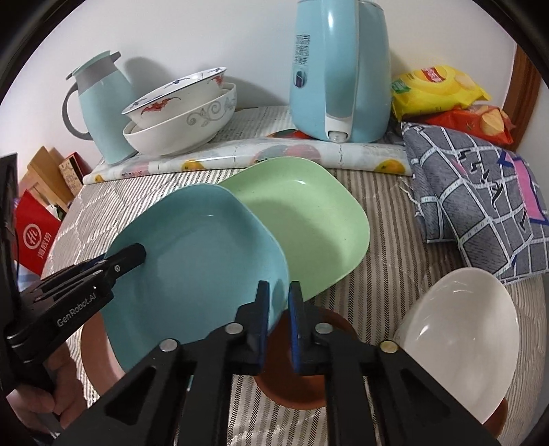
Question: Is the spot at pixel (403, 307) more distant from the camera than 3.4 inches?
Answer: yep

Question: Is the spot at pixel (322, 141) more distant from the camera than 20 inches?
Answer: nope

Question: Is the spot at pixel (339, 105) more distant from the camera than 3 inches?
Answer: yep

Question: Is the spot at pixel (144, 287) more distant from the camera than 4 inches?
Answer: yep

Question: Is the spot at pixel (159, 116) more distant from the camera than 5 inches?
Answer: yep

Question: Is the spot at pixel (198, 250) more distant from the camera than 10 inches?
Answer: nope

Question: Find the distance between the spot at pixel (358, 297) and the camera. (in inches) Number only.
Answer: 6.3

